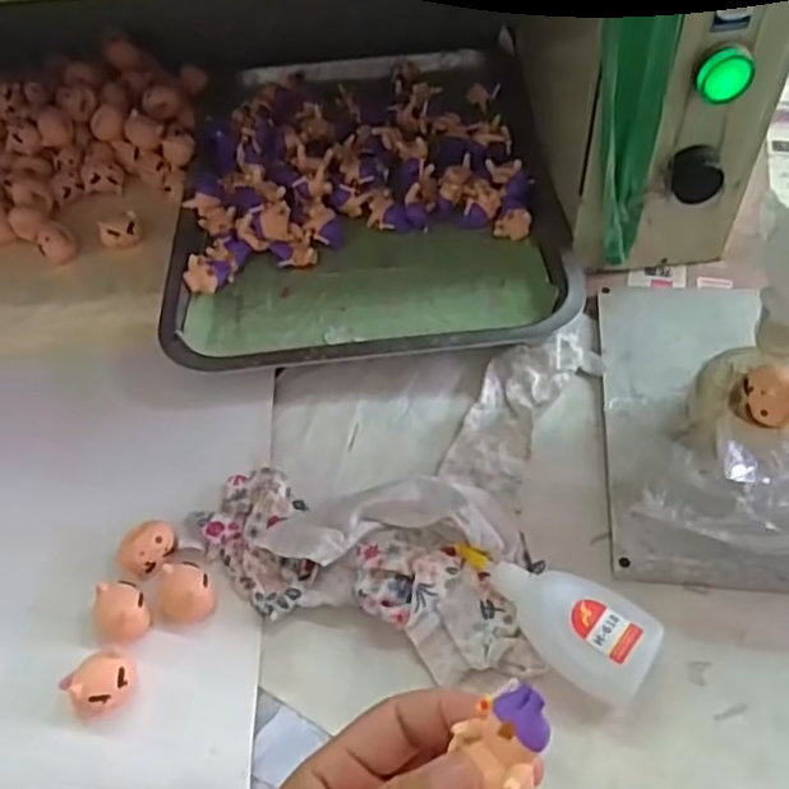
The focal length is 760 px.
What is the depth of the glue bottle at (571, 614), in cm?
36.0
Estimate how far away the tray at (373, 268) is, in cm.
54.9
